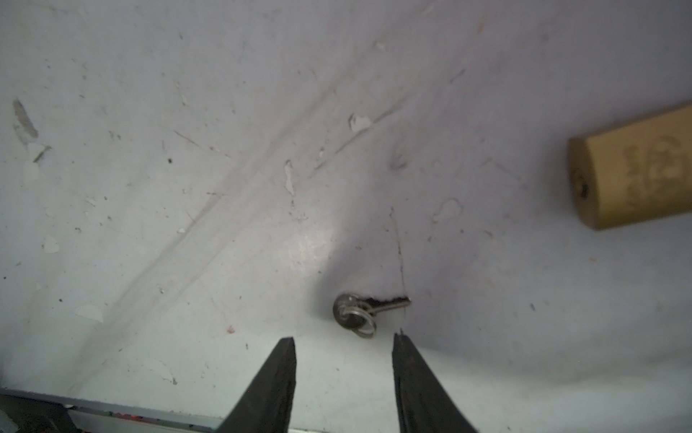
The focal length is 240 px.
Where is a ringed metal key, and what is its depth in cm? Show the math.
Pixel: (354, 310)
Opposite edges: (369, 338), (372, 297)
Size in pixels = √((372 − 369)² + (338 − 297)²) = 41 px
Actual size ≈ 1.8 cm
Depth = focal length × actual size / size in pixels = 240 × 1.8 / 41 = 10.5 cm
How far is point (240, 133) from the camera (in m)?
0.093
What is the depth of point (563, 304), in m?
0.081
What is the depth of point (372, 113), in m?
0.079
